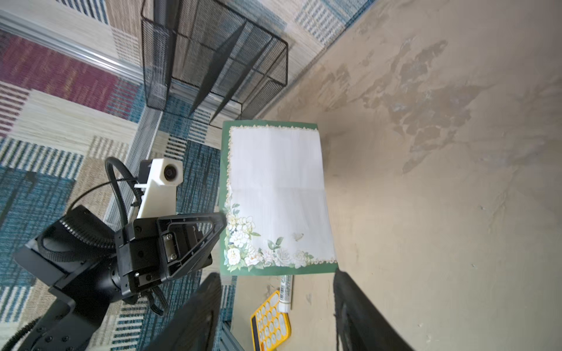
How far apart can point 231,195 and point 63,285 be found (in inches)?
8.75

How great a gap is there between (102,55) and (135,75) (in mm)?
94

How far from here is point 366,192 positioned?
0.312 metres

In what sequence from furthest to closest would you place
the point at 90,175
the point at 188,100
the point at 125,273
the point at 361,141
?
the point at 188,100, the point at 90,175, the point at 361,141, the point at 125,273

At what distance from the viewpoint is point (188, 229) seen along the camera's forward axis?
23.7cm

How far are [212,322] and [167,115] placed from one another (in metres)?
0.790

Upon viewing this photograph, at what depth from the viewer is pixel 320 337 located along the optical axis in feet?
1.068

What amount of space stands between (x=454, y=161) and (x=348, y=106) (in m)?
0.209

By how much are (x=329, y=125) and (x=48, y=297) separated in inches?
31.06

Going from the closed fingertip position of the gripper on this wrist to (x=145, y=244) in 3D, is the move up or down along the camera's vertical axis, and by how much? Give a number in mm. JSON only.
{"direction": "down", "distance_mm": 20}

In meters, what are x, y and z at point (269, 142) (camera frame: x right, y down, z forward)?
(-0.010, -0.034, 0.241)

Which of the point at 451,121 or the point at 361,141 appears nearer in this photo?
the point at 451,121

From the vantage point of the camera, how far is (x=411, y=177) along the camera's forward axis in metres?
0.261

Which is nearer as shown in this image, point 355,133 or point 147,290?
point 147,290

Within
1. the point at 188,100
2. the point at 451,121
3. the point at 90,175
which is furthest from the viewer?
the point at 188,100

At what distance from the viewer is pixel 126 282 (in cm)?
18.9

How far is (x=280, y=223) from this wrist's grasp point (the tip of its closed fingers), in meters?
0.118

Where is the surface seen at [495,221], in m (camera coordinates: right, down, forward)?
(0.207, 0.043, 0.187)

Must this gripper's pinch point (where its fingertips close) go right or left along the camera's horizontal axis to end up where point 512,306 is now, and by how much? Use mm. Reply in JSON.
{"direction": "right", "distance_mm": 201}

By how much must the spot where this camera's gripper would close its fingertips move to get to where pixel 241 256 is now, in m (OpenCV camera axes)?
(-0.036, 0.029, 0.107)

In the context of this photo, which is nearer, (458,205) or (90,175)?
(458,205)

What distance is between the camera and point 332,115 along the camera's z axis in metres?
0.423

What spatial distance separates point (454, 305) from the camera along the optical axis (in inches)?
7.81

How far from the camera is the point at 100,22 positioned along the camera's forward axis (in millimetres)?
530

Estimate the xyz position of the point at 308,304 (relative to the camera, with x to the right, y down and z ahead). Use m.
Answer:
(0.056, 0.228, 0.366)

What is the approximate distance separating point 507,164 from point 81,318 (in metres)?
0.477

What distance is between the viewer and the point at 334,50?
0.474 m
